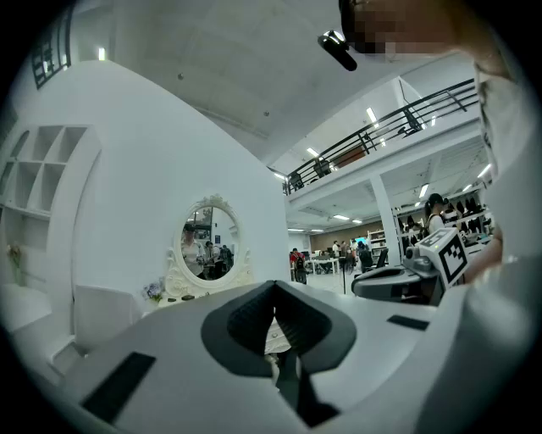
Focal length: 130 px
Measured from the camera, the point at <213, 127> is 124.1 centimetres away.
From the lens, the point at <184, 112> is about 103.1 centimetres away.
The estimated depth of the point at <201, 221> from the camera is 94.0 centimetres.
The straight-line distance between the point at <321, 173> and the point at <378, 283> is 424.5 centimetres.
